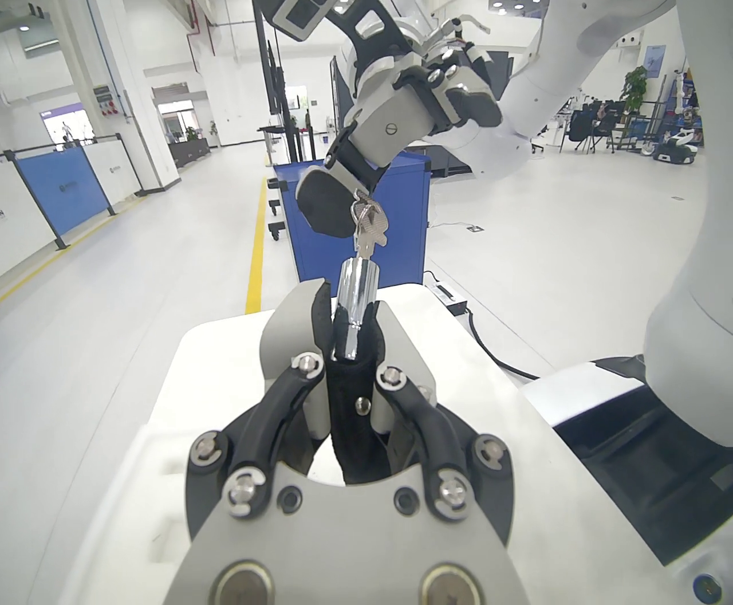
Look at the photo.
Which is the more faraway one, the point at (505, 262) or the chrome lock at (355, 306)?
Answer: The point at (505, 262).
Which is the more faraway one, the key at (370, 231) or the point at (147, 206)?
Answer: The point at (147, 206).
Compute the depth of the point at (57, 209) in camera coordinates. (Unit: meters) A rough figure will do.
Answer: Estimated at 3.30 meters.
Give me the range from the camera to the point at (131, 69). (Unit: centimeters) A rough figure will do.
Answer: 422 centimeters, roughly.
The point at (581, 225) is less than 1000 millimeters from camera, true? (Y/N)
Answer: N
